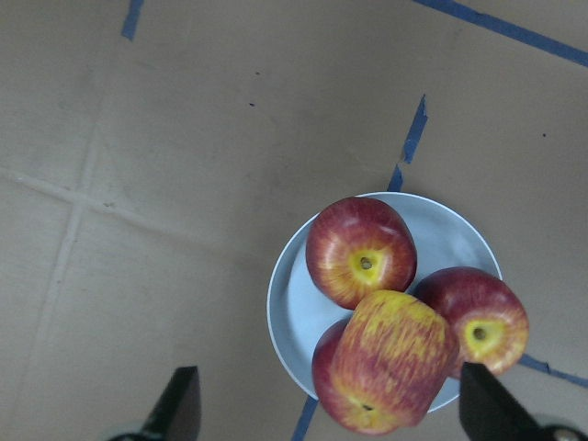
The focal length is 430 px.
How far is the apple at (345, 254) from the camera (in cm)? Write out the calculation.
Real span ≈ 7.0 cm
Endpoints: (308, 268), (408, 232)
Span in the image = √((408 - 308)² + (268 - 232)²) = 106 px
Distance from the camera = focal length × real span / span in the image = 430 × 7.0 / 106 = 28.4 cm
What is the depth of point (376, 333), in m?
0.234
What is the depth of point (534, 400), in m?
0.349
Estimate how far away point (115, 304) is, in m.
0.354
